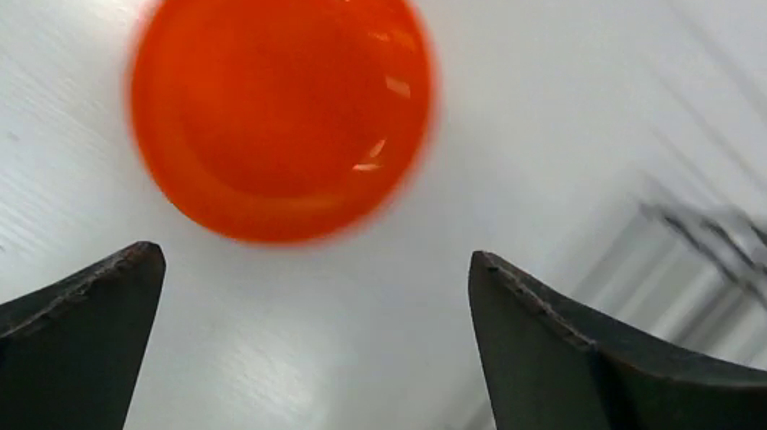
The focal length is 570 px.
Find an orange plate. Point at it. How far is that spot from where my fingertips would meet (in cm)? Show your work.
Where the fingertips would meet: at (312, 260), depth ≈ 14.9 cm
Orange plate: at (282, 87), depth ≈ 28.8 cm
Forward = object depth - fingertip depth = 28.8 - 14.9 = 13.9 cm
Right of the fingertips ≈ -2.1 cm
Down from the fingertips ≈ -7.2 cm
Total distance = sqrt(forward^2 + right^2 + down^2) = sqrt(13.9^2 + (-2.1)^2 + (-7.2)^2) = 15.8 cm
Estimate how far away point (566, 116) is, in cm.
32.7
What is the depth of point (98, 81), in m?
0.278
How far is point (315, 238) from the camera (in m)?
0.320
